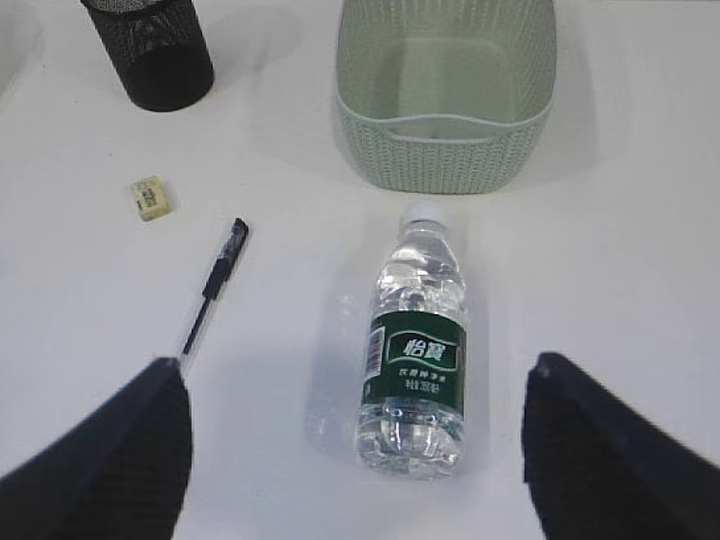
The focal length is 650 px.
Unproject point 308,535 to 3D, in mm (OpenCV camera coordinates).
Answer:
(-30, 152, 382)

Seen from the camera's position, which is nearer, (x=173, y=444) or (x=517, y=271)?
(x=173, y=444)

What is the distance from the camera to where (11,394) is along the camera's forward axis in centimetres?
43.7

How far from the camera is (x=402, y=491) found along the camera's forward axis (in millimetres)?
390

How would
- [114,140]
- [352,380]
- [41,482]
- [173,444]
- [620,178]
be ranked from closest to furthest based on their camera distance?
1. [41,482]
2. [173,444]
3. [352,380]
4. [620,178]
5. [114,140]

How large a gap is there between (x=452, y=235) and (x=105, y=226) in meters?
0.266

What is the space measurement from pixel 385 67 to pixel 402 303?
263 millimetres

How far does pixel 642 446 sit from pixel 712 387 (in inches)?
14.72

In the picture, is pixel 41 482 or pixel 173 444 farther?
pixel 173 444

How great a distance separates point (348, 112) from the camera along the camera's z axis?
0.423m

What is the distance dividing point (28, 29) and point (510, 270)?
516mm

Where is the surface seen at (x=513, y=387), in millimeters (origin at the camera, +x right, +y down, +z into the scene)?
(97, 75, 417)

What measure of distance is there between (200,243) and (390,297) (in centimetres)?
16.7

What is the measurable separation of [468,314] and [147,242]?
0.245 m

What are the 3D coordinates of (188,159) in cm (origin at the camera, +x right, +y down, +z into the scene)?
(-14.1, -9.1, 53.0)

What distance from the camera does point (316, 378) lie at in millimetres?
429

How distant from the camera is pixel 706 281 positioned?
445mm

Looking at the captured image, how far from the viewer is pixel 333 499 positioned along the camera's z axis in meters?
0.391

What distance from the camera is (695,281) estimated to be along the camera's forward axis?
44.6 centimetres

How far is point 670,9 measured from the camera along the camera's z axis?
0.582 m

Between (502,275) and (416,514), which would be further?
(502,275)

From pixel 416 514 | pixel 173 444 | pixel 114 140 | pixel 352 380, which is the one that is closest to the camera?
pixel 173 444

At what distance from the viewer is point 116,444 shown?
8.8cm
